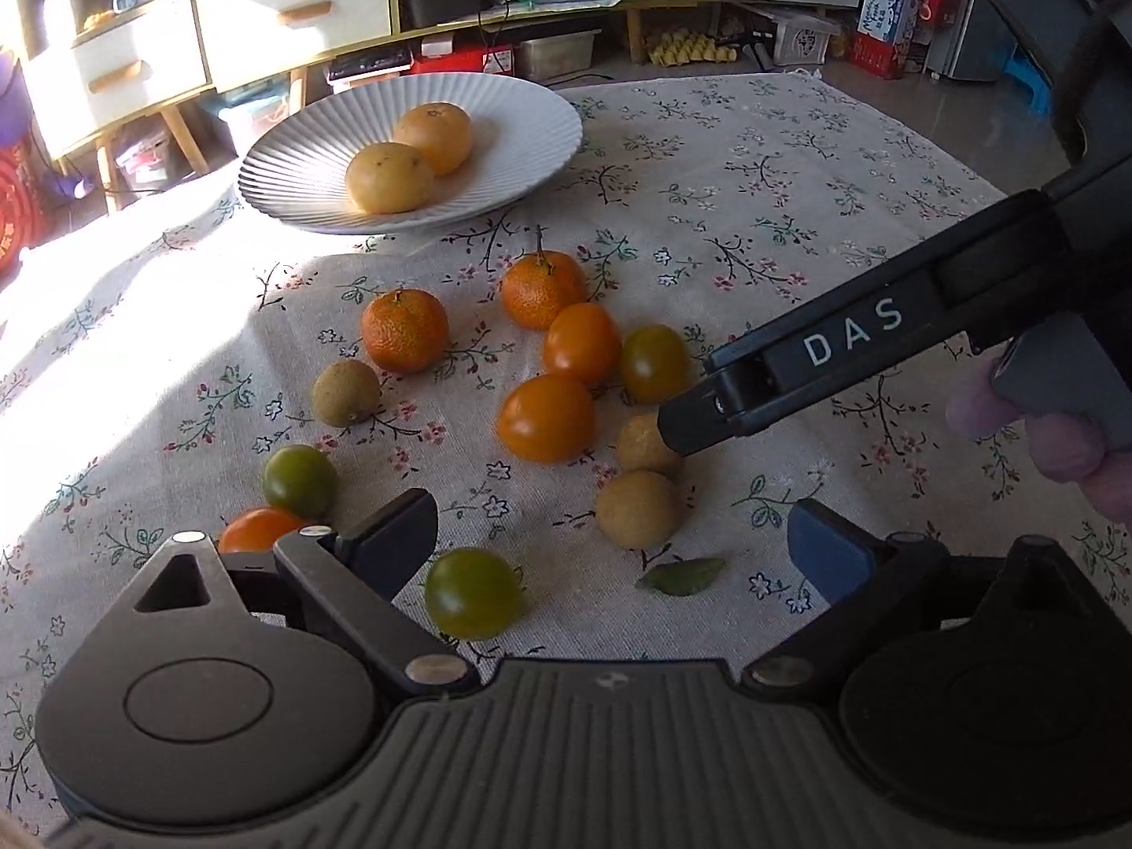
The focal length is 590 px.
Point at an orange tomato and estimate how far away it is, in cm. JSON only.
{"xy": [583, 339], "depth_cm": 22.7}
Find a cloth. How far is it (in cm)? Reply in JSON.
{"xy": [167, 339], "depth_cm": 23.3}
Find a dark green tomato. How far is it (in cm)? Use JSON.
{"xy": [473, 598], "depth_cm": 15.4}
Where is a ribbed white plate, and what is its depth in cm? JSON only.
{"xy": [526, 126], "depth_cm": 35.0}
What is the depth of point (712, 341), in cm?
25.6
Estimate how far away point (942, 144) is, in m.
1.358
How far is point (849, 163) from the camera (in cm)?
41.0
